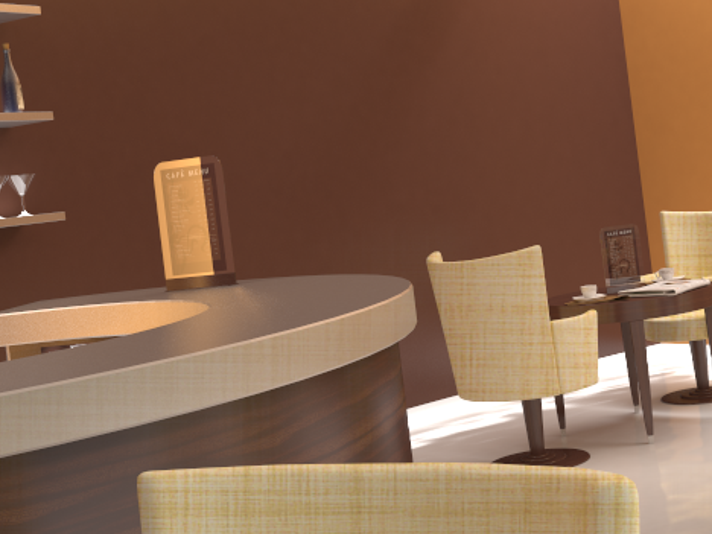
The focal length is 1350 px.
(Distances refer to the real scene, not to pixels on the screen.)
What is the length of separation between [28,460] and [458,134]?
231 inches

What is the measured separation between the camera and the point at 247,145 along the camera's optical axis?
7.00 meters

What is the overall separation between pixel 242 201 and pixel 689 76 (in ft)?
10.1

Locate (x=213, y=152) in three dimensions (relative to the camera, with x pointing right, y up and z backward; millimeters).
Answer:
(-706, 574, -6846)

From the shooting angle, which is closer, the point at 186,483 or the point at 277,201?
the point at 186,483

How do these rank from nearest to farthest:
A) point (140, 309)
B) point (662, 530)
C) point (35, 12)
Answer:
point (140, 309)
point (662, 530)
point (35, 12)

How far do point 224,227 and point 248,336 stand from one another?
1784 mm

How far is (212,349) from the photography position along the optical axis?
2.46 m

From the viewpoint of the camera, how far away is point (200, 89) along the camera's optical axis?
22.3ft

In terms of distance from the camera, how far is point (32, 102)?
19.8ft

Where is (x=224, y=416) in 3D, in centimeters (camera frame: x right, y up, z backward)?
(-24, -27, -254)

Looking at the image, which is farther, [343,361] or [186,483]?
[343,361]

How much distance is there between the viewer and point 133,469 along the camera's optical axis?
2398 mm

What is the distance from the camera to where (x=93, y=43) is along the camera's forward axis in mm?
6332

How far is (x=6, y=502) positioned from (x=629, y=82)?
7.07 meters

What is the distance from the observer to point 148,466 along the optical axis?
242cm

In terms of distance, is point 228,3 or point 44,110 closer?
point 44,110

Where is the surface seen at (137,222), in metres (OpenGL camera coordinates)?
(-1.01, 0.21, -6.48)

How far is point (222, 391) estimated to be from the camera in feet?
8.10

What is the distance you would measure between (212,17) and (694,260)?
301 cm

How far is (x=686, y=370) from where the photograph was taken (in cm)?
823

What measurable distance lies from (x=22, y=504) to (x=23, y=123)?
3792 mm

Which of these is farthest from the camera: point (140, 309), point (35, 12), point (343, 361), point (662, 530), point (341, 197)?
point (341, 197)
